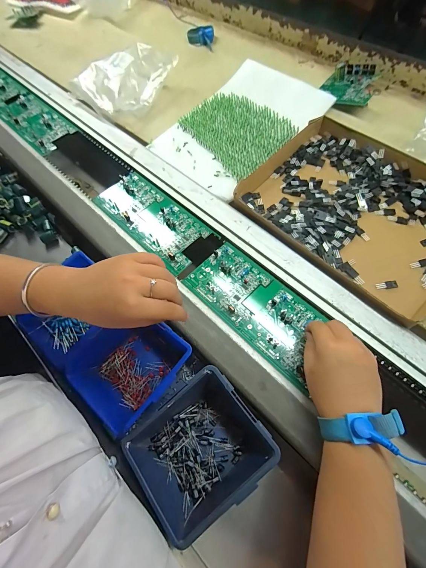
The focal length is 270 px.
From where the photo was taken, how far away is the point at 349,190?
0.428m

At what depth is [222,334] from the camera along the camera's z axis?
33.7cm

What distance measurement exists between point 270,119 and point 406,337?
0.433m

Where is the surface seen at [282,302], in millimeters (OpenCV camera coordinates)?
(94, 25, 362)

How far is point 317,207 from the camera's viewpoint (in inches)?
16.29

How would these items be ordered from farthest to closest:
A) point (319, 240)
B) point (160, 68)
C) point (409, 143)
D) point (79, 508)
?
point (160, 68) > point (409, 143) > point (319, 240) > point (79, 508)

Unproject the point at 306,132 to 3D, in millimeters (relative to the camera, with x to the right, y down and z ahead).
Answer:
(161, -261, 463)

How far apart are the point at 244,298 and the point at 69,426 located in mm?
243

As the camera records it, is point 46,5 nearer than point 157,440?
No

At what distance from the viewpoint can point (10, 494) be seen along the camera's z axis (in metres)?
0.195

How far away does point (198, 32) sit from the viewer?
0.639m

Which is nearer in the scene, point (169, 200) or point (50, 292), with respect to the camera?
point (50, 292)

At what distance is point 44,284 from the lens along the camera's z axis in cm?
27.0

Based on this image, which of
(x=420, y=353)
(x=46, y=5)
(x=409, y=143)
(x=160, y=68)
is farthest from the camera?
(x=46, y=5)

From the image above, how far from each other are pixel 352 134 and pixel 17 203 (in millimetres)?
608

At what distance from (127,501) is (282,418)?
169mm

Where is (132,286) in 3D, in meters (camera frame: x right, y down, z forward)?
(-0.073, 0.002, 0.244)

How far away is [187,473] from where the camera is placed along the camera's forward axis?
31.7cm

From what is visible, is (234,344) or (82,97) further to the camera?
(82,97)

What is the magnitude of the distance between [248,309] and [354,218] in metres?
0.220

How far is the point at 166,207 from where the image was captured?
0.446 m

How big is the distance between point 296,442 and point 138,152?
0.519 metres

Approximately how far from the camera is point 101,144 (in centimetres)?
53.4
